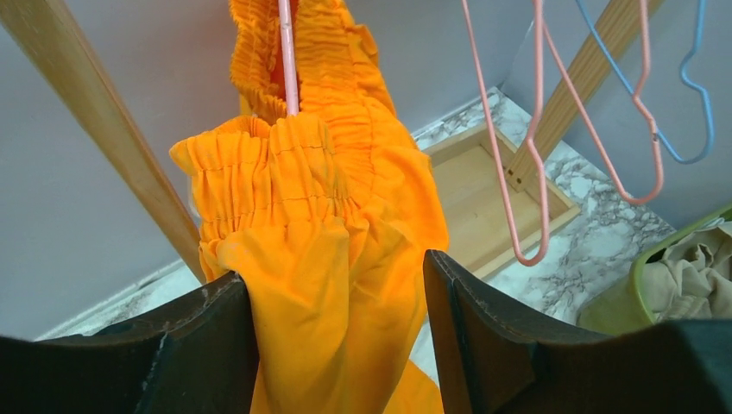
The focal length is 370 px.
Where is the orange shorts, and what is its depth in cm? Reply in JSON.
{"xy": [328, 208], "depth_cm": 13.3}
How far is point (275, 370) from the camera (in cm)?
11.8
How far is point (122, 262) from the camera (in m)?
0.495
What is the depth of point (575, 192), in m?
0.707
